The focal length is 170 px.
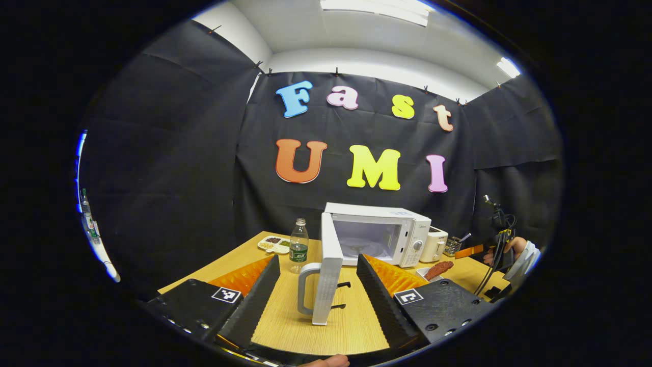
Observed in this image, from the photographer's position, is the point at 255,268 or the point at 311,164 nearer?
the point at 255,268

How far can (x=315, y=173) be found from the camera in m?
0.934

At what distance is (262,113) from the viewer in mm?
915

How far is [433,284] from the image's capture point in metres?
0.065

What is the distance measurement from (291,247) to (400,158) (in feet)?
2.859

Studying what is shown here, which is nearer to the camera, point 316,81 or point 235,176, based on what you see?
point 235,176

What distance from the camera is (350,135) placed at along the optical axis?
96.5 centimetres

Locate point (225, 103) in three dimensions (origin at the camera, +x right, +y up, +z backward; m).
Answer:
(-0.571, 0.541, -0.710)

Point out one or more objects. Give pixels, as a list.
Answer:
- water bottle (298, 246)

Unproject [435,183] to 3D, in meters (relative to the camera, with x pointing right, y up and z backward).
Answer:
(0.727, 0.011, -0.882)

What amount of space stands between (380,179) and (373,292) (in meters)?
0.918

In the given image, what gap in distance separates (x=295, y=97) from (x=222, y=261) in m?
1.138

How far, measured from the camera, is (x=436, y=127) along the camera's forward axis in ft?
2.972

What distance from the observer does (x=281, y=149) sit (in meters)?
0.923

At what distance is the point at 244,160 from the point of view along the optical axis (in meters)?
0.861

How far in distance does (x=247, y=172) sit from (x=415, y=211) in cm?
105.6

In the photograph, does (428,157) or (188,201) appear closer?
(188,201)

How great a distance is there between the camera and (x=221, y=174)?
29.64 inches
